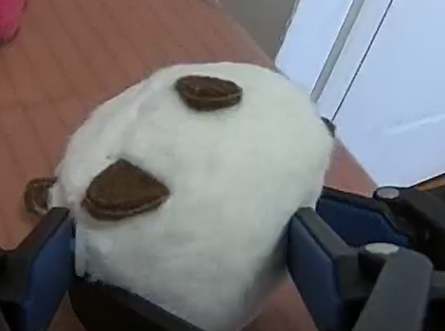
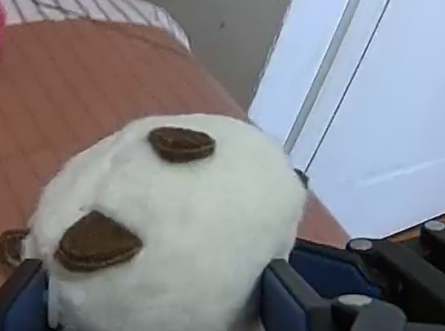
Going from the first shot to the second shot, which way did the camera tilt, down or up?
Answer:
up
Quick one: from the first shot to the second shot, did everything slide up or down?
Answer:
down
